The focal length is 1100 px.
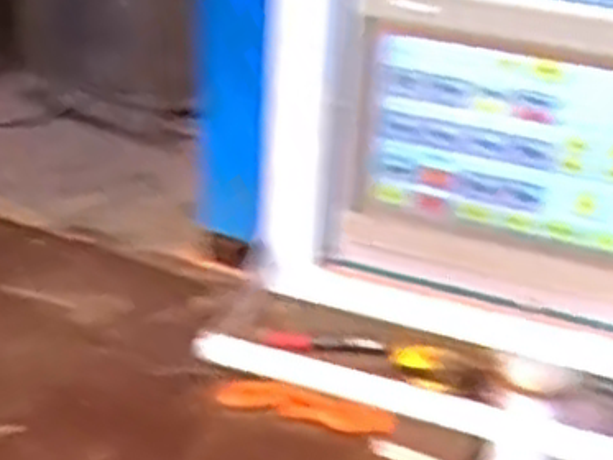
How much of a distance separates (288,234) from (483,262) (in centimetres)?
16.4

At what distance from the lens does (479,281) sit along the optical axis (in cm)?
81.5

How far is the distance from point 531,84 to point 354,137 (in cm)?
13.2

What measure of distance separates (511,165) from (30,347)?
735mm

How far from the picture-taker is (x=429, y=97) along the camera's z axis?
77.9cm

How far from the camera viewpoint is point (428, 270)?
0.820 m

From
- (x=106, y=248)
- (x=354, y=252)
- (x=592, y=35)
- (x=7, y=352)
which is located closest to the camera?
(x=592, y=35)

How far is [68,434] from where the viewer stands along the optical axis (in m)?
1.153

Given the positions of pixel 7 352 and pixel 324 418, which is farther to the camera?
pixel 7 352

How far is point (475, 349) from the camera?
2.767ft

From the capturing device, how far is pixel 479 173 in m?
0.771

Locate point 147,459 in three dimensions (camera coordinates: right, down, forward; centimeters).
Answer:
(-15.6, 22.6, 110.2)

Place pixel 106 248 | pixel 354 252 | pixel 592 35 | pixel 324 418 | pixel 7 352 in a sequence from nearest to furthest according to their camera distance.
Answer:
pixel 592 35, pixel 354 252, pixel 324 418, pixel 7 352, pixel 106 248

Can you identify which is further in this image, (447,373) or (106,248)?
(106,248)

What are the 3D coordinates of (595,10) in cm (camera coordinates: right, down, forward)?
(19.5, -14.8, 73.1)

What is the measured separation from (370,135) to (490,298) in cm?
15.4

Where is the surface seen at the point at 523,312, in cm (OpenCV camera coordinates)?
(16.4, 6.3, 82.0)

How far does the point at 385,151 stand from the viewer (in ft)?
2.584

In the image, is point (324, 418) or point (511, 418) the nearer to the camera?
point (511, 418)

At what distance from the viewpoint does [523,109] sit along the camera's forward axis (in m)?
0.763

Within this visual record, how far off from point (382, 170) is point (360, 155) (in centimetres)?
1.9

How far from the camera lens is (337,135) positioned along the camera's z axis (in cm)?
80.4

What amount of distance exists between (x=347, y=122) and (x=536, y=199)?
0.482 feet
